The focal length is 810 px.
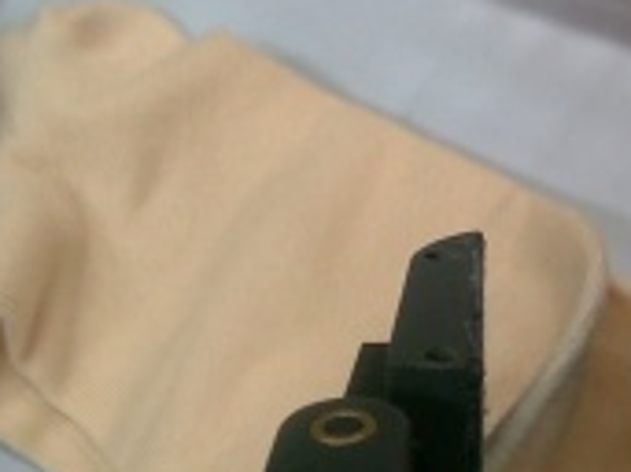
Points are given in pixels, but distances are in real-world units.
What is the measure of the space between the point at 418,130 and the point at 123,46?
0.243 feet

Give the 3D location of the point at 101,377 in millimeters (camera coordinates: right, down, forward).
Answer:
(-37, 25, 154)

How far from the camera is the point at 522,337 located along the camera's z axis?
11.8 centimetres

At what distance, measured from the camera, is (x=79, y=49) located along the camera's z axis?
198 mm

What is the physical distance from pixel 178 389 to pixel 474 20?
0.322 ft

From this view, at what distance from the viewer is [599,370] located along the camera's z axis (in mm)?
108

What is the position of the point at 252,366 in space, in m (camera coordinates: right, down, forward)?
(-0.010, 0.022, 0.137)

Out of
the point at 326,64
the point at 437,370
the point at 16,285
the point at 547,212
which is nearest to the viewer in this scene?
the point at 437,370

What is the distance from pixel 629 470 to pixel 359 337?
51 millimetres

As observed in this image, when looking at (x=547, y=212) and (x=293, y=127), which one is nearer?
(x=547, y=212)

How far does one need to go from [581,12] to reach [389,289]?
76mm

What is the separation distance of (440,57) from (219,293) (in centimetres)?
6.9

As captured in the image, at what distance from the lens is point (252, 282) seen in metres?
0.151

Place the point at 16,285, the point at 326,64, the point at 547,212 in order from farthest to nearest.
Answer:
the point at 326,64
the point at 16,285
the point at 547,212

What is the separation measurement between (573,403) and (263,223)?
7.5cm

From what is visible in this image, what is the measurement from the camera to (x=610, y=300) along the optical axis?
0.114 m

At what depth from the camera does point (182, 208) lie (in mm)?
173

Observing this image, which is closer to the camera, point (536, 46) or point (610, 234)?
point (610, 234)

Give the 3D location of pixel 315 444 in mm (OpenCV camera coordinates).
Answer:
(0, 17, 68)

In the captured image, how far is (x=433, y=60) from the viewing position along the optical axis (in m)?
0.173

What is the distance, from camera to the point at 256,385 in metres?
0.135

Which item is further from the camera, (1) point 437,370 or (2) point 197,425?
(2) point 197,425

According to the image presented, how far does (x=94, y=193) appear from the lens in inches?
7.00
